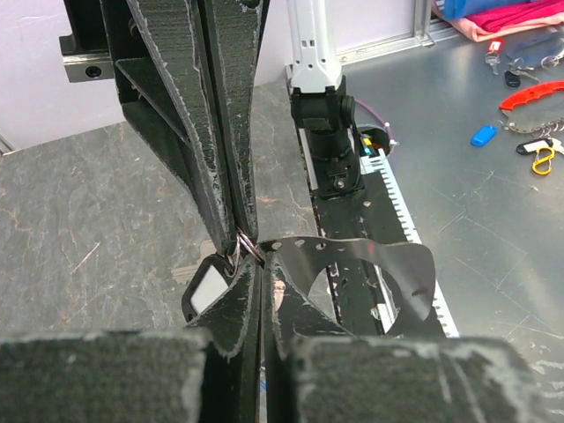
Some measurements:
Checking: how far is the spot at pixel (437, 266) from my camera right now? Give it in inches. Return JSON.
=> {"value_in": 19.5}
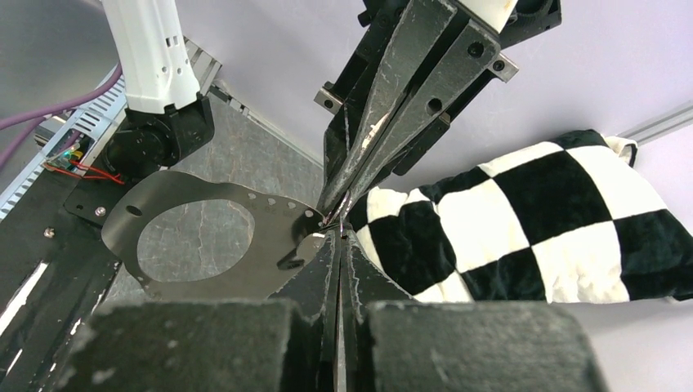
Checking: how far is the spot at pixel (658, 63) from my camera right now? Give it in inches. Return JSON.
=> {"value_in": 25.5}
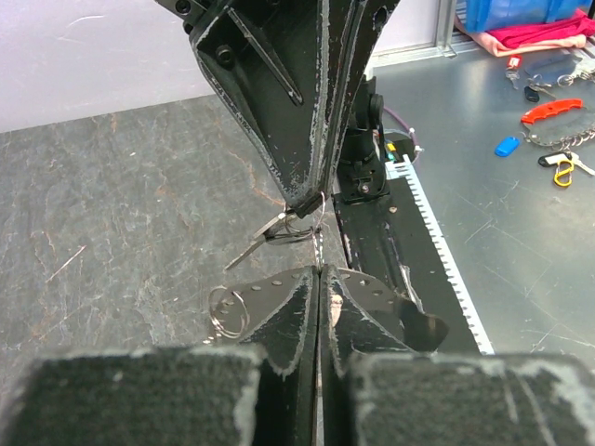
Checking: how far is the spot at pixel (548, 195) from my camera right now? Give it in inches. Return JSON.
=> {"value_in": 21.1}
